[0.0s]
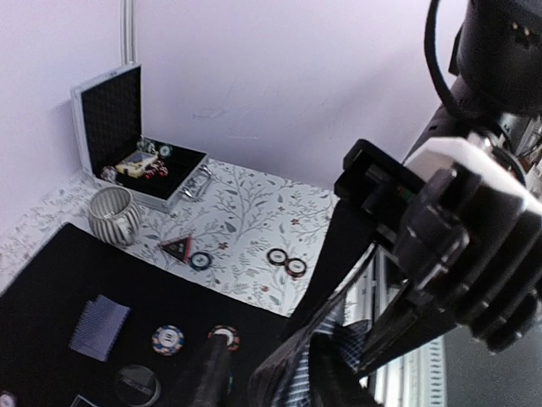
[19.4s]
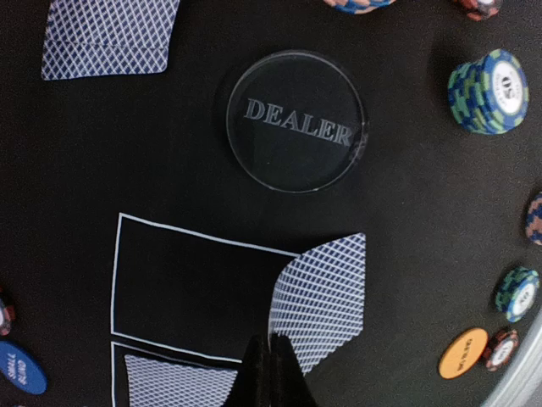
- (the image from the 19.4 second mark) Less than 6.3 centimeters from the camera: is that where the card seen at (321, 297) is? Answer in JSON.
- {"result": false}
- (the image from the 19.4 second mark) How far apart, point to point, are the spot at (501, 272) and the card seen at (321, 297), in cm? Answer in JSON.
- {"result_cm": 14.6}
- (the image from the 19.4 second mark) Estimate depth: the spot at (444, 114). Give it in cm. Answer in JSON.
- {"result_cm": 12.7}
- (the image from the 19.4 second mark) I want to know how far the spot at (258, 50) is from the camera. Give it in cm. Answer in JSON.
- {"result_cm": 11.1}
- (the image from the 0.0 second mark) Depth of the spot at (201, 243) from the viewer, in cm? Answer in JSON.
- {"result_cm": 51.9}
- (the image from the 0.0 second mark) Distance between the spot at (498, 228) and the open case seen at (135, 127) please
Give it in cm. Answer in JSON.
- {"result_cm": 77.0}
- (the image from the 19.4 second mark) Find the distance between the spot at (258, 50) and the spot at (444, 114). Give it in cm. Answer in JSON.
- {"result_cm": 9.9}
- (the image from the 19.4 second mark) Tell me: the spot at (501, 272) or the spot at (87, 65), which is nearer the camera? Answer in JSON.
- {"result": "spot at (87, 65)"}
